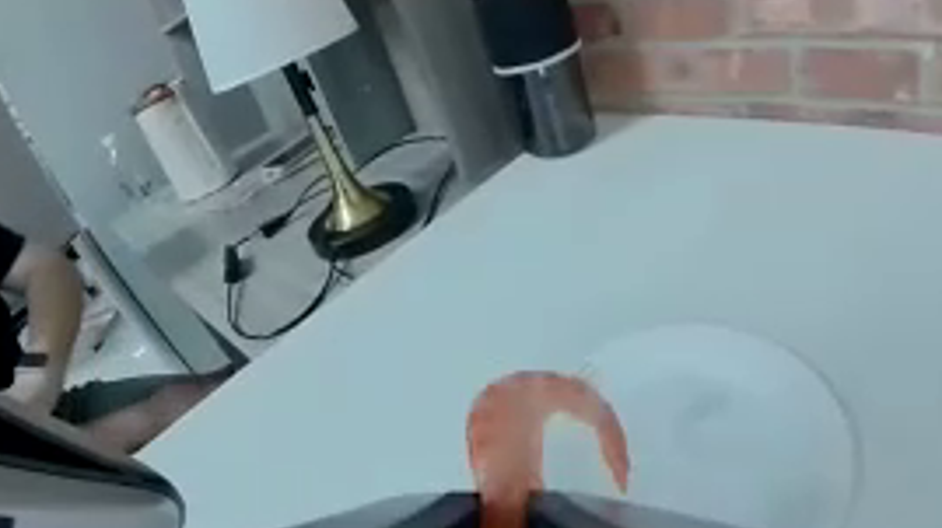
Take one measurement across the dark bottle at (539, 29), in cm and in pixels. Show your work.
Actual size ≈ 8.2 cm
Endpoints: (489, 48), (571, 17)
Apparent size = √((571 - 489)² + (48 - 17)²) = 88 px
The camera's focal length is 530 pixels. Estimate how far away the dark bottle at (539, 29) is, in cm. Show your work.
Distance = focal length × actual size / apparent size = 530 × 8.2 / 88 = 49.4 cm
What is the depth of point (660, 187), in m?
0.441
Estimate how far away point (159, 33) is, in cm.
132.1
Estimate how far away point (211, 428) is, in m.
0.343
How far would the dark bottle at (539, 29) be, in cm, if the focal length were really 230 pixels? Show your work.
Distance = focal length × actual size / apparent size = 230 × 8.2 / 88 = 21.4 cm
